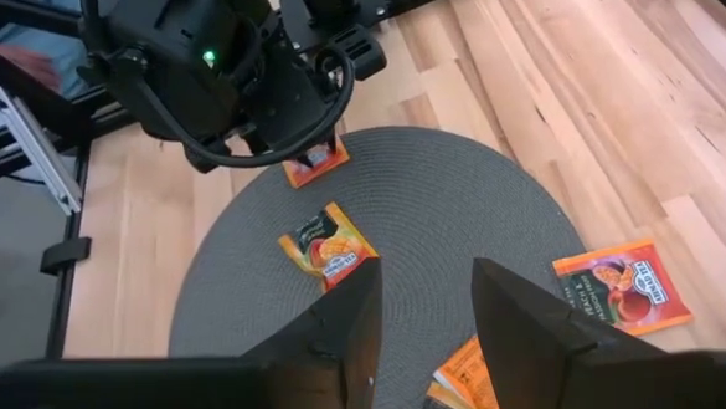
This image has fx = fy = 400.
If a divider were set up midway between the orange tea packet @ (328,248) and the grey disc @ (441,203), which compartment would the orange tea packet @ (328,248) end up in, from the camera's view: right or left?
left
If I put my fingers on the right side of the orange tea packet @ (328,248), from the camera's view, are they between the orange tea packet @ (328,248) and the grey disc @ (441,203)?
yes
